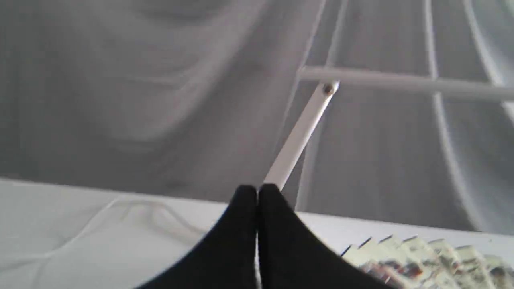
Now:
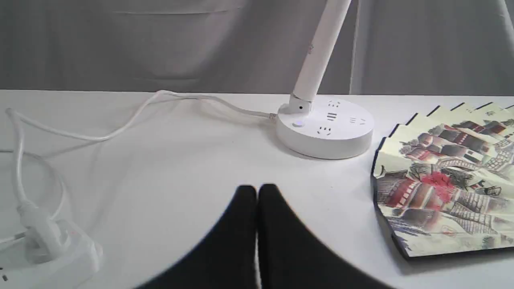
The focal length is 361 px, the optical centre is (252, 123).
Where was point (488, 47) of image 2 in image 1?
[424, 157]
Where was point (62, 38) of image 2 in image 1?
[23, 93]
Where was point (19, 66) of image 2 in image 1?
out of view
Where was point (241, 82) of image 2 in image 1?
[198, 157]
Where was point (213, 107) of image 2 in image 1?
[164, 218]
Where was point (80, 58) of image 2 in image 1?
[38, 115]
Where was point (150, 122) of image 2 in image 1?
[99, 234]
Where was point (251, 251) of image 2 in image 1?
on the gripper
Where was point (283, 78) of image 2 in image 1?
[240, 159]
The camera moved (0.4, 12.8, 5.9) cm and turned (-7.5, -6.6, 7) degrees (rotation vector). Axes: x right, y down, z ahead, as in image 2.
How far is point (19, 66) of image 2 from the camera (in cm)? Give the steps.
Same point in image 1: out of view, so can't triangulate
Depth by eye ≈ 150.5 cm
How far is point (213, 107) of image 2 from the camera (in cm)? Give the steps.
Same point in image 1: (164, 218)
Lens distortion: small
Corrected for the turn = (164, 218) rotated by (7.5, 6.6, -7) degrees = (217, 175)
Shift in y = 175 - 107 = 68 px
Pixels from centre = 175 - 123 = 52 px
Depth = (focal length * move down - pixels from centre * move ahead) / shift = (361 * 12.8 - 52 * 5.9) / 68 = (4620.8 - 306.8) / 68 = 4314 / 68 = 63.4 cm
